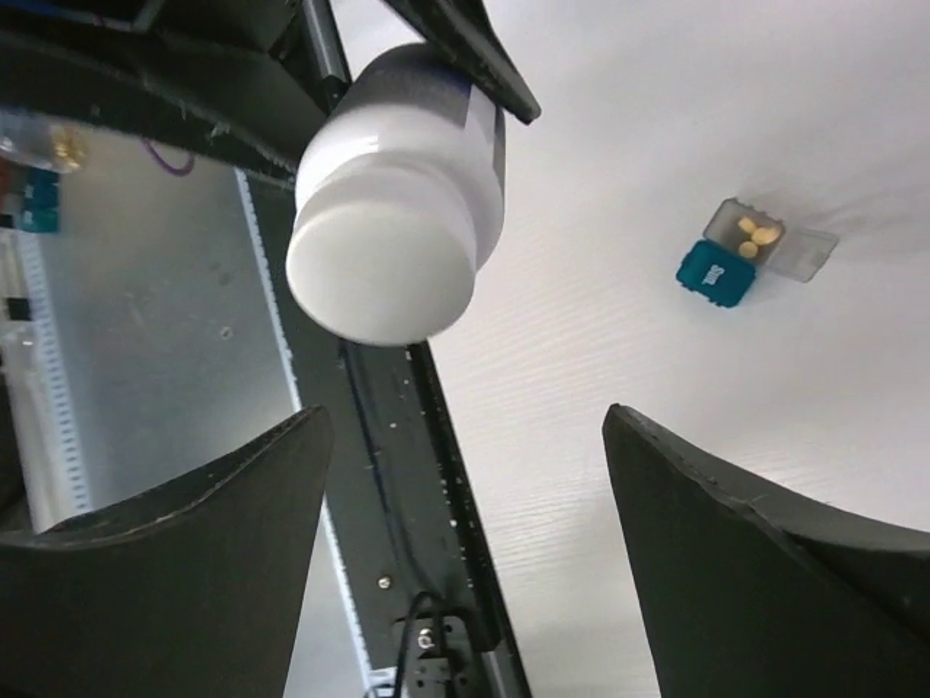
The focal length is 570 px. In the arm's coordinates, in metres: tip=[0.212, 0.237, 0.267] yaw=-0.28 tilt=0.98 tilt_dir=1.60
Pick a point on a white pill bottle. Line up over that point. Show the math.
White pill bottle: pixel (398, 192)
Where the gripper would land: (631, 385)
Offset right in the image ≈ 0.008 m, after correcting for the viewing angle (in raw pixels, the point is left of the landing spot)
Offset up in the image ≈ 0.046 m
Image right, in the arm's axes = (cos(yaw), sin(yaw)) = (cos(-0.28), sin(-0.28)) = (0.961, -0.276)
Image up, in the arm's axes = (-sin(yaw), cos(yaw)) = (0.276, 0.961)
Move = offset right · image right + offset up · image up = 0.008 · (0.961, -0.276) + 0.046 · (0.276, 0.961) = (0.020, 0.042) m
Goal = tip + move = (0.212, 0.237) + (0.020, 0.042) = (0.232, 0.279) m
Length of the move = √(0.020² + 0.042²) = 0.047 m
Lined up before moving (within 0.02 m)? 0.047 ≥ 0.02, so no
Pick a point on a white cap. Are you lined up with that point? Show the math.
White cap: pixel (382, 243)
Where the gripper would land: (631, 385)
Offset right in the image ≈ 0.003 m
Offset up in the image ≈ 0.037 m
Image right, in the arm's axes = (cos(yaw), sin(yaw)) = (cos(-0.28), sin(-0.28)) = (0.961, -0.276)
Image up, in the arm's axes = (-sin(yaw), cos(yaw)) = (0.276, 0.961)
Move = offset right · image right + offset up · image up = 0.003 · (0.961, -0.276) + 0.037 · (0.276, 0.961) = (0.013, 0.035) m
Goal = tip + move = (0.212, 0.237) + (0.013, 0.035) = (0.225, 0.272) m
Length of the move = √(0.013² + 0.035²) = 0.037 m
Lined up (within 0.02 m)? 0.037 ≥ 0.02, so no
